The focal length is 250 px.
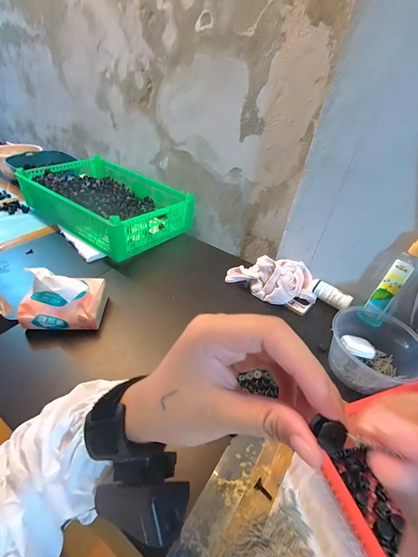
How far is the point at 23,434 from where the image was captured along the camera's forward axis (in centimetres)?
24.7

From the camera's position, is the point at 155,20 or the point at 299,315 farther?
the point at 155,20

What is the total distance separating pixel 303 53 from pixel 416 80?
0.236 m

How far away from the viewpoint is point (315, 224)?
22.14 inches

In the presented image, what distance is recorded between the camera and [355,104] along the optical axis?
425 millimetres

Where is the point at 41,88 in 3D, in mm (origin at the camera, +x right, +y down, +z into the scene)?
(-670, -759, 1017)

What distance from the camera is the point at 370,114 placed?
421mm

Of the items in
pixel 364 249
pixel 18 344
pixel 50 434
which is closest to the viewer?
pixel 50 434

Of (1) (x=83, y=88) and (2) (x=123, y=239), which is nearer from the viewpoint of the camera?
(2) (x=123, y=239)

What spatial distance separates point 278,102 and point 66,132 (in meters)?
0.896

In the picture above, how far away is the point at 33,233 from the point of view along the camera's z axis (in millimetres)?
713

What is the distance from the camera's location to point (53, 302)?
1.523 feet

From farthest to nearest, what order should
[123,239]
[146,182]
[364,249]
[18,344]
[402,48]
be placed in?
[146,182], [123,239], [364,249], [18,344], [402,48]

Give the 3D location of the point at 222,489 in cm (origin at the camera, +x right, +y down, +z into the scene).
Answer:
(1.7, 26.6, 32.0)

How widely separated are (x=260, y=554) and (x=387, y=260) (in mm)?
509

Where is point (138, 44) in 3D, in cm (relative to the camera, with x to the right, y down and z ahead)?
(-19.3, -64.1, 69.5)

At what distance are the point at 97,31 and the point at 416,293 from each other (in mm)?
1067

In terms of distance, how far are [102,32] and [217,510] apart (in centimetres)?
111.6

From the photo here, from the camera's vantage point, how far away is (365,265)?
0.541 metres

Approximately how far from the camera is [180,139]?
764 mm

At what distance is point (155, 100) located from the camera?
2.463 ft

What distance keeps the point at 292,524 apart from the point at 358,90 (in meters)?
0.624

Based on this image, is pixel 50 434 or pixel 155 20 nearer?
pixel 50 434
